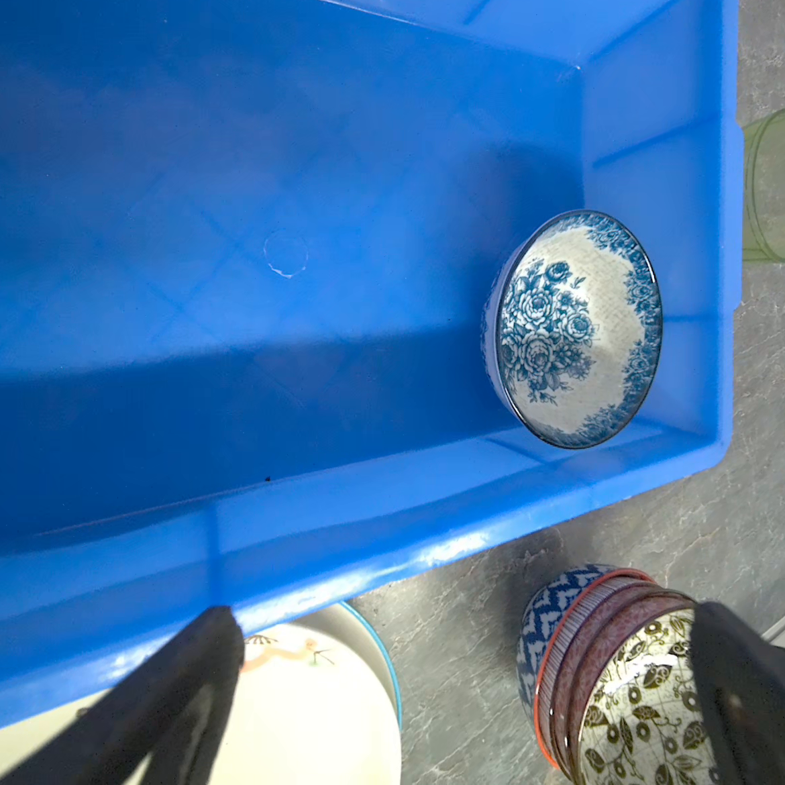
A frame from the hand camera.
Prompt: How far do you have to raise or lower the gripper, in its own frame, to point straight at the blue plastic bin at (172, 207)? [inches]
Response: 2.4 inches up.

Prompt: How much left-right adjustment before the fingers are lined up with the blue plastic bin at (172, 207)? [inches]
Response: 4.7 inches left.

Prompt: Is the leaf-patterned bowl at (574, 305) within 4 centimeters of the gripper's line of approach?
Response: No.

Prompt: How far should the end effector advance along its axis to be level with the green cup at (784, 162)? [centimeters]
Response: 22.8 centimeters.

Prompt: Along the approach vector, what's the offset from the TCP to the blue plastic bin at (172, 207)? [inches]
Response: 5.7 inches.

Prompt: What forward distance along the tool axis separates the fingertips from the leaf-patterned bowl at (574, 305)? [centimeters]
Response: 21.1 centimeters.

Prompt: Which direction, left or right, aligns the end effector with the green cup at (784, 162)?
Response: Right.

